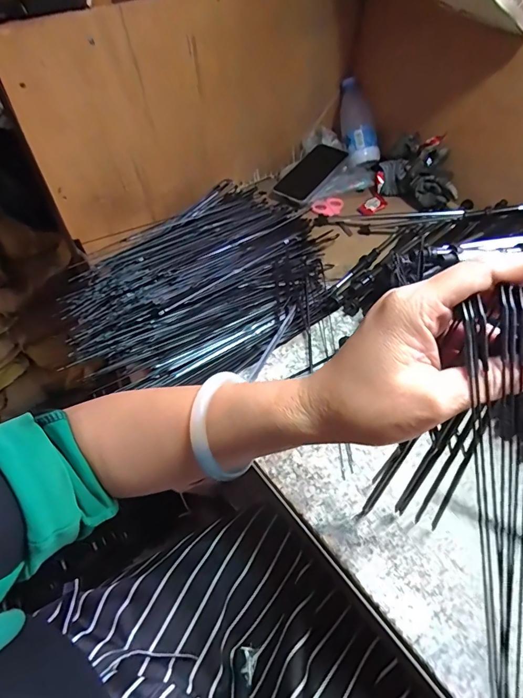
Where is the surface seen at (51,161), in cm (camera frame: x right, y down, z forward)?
(-28.6, -25.6, 53.9)

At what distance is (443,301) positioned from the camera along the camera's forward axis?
0.176m

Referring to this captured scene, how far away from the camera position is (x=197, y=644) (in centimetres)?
40.7

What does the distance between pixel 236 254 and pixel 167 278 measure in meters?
0.107

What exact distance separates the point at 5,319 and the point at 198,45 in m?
0.889

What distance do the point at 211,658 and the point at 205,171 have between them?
2.341ft

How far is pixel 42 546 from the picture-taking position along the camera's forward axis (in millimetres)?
240

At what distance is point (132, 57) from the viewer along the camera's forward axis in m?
0.510

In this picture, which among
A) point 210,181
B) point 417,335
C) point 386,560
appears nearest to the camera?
point 417,335

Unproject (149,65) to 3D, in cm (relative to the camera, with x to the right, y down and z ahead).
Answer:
(-15.0, -38.1, 53.3)

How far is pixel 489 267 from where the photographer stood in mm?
173

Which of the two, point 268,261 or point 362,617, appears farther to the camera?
point 268,261

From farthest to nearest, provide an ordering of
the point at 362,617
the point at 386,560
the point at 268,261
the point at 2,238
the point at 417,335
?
1. the point at 2,238
2. the point at 268,261
3. the point at 362,617
4. the point at 386,560
5. the point at 417,335

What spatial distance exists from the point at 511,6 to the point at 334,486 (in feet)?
1.848

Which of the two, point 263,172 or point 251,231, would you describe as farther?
point 263,172

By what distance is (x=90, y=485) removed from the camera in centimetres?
28.0

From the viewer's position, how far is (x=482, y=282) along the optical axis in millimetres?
174

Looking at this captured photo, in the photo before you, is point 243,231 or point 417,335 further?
point 243,231

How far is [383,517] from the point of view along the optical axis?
1.179 feet

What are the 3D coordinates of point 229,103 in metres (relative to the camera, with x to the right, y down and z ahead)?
(-0.053, -0.405, 0.654)

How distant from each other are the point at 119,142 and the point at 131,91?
0.232ft

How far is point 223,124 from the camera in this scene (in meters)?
0.675

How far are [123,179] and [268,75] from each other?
29.3 cm
